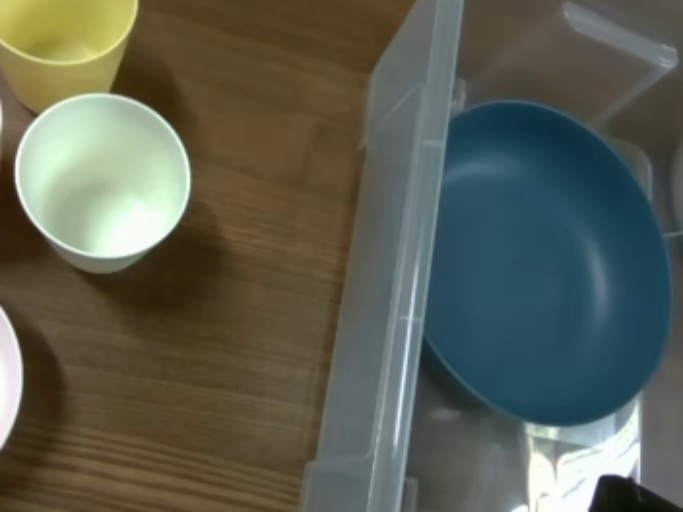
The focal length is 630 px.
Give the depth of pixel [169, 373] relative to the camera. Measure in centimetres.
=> 34.3
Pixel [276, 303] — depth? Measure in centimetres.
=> 37.7
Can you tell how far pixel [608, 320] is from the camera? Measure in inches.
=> 15.9
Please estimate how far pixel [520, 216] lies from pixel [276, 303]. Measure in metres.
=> 0.175
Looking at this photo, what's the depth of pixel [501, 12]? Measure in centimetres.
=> 39.8
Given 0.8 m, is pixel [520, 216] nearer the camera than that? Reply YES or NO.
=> YES
